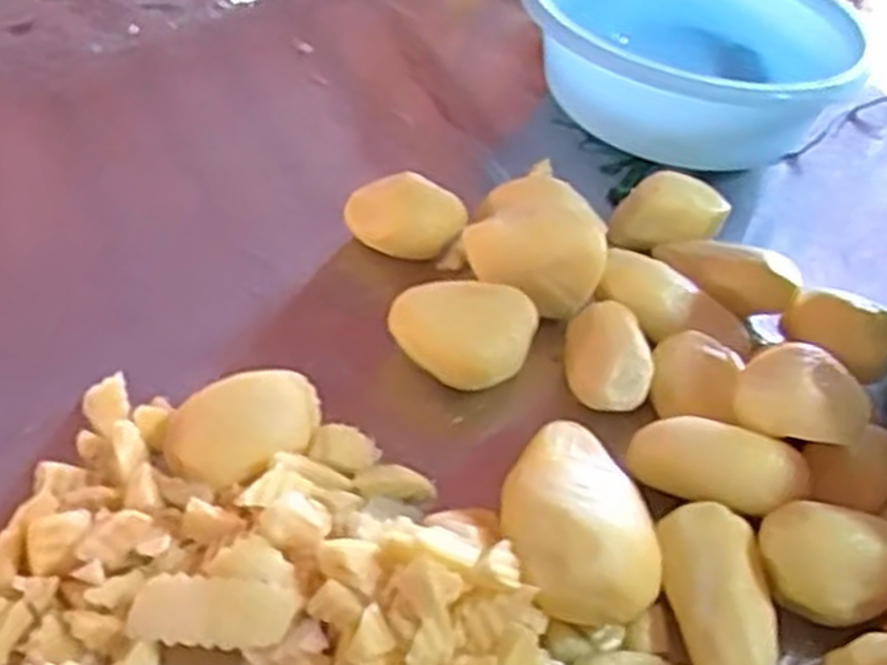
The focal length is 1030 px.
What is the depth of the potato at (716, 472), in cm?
52.9
